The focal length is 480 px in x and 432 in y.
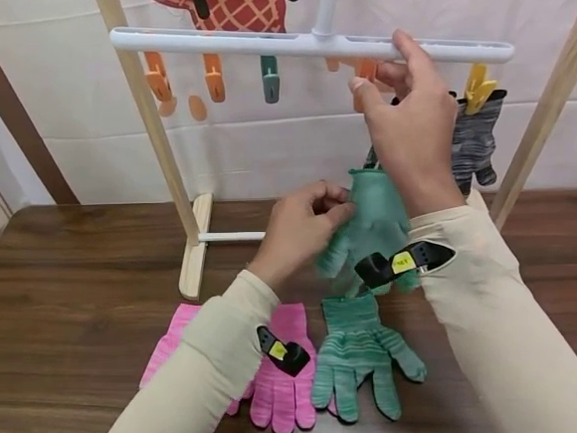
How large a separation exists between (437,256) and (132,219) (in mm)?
569

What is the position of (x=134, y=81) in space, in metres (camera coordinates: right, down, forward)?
(-0.155, -0.151, 0.460)

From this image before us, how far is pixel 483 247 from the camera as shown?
36.1cm

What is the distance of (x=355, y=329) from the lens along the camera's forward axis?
0.606 meters

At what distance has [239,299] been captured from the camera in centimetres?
41.5

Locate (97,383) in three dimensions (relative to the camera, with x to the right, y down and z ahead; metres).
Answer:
(-0.238, 0.230, 0.580)

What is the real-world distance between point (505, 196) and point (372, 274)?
32.6cm

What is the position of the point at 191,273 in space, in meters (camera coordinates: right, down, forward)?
(-0.141, 0.091, 0.682)

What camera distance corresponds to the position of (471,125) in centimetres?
54.2

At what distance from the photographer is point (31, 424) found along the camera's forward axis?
0.540 m

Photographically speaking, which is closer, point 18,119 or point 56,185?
point 18,119

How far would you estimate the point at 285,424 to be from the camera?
526 mm

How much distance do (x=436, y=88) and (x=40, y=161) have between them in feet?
2.075

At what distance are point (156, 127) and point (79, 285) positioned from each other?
321 millimetres

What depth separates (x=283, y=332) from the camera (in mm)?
607

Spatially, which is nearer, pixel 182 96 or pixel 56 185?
pixel 182 96

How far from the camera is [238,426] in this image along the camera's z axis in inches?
20.95

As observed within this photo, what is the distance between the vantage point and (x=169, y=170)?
0.579 metres

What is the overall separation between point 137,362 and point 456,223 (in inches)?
17.37

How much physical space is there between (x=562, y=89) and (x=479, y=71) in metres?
0.083
